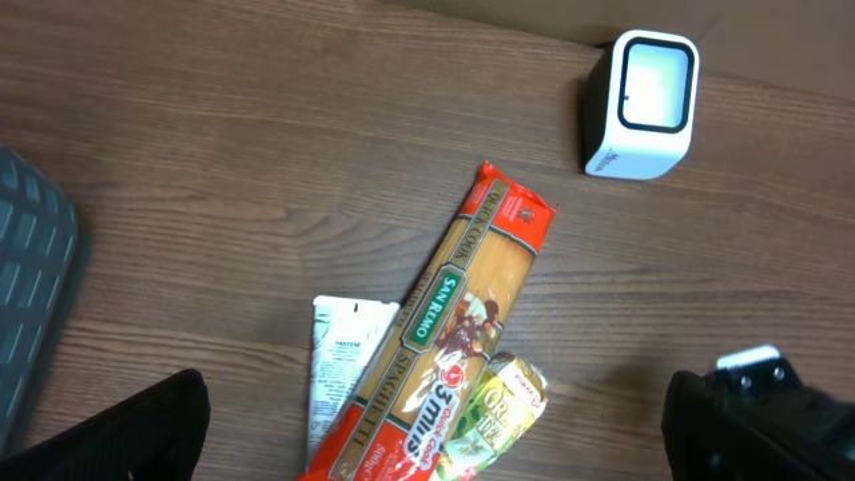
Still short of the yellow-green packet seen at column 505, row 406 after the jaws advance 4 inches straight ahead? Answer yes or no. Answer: Yes
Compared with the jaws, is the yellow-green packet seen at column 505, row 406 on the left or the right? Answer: It's right for the yellow-green packet seen at column 505, row 406.
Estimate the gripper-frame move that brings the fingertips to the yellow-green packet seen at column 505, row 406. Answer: You'd move 2.3 inches right, 7.7 inches down and 7.0 inches forward.
